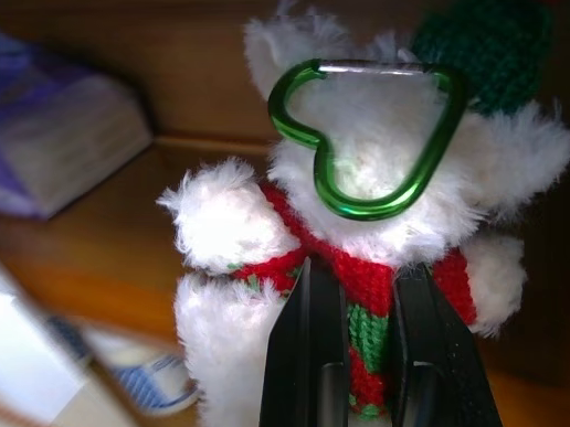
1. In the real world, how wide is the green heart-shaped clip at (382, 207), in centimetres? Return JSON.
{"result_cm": 3.2}
